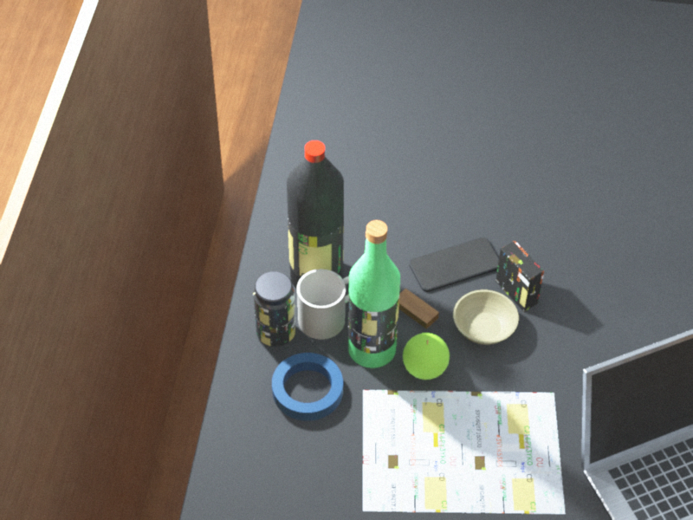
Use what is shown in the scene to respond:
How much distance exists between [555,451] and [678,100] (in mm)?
800

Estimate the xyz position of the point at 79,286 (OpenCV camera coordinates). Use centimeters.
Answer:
(-42.0, 4.1, 220.2)

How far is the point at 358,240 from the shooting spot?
2.375 metres

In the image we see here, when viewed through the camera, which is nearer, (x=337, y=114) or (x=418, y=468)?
(x=418, y=468)

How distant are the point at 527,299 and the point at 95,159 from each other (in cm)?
72.5

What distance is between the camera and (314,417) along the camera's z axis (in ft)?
7.050

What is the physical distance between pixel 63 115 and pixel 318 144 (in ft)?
1.225

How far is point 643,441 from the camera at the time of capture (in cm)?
210.8

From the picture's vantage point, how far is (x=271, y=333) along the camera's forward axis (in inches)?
86.79

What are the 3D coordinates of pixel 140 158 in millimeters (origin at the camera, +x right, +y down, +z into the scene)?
(-369, -183, 2514)

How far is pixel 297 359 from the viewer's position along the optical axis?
2.196 m

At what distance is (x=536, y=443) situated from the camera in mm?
2133

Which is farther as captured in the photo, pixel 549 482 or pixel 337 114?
pixel 337 114

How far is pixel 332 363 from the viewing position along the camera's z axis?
7.189 feet

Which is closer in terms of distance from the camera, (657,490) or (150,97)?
(657,490)

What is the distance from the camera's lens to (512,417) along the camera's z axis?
85.08 inches

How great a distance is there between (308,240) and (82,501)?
2.026 ft

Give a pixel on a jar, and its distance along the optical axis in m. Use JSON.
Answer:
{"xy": [275, 308], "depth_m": 2.155}

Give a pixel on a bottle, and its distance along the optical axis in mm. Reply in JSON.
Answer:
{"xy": [373, 302], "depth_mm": 2078}
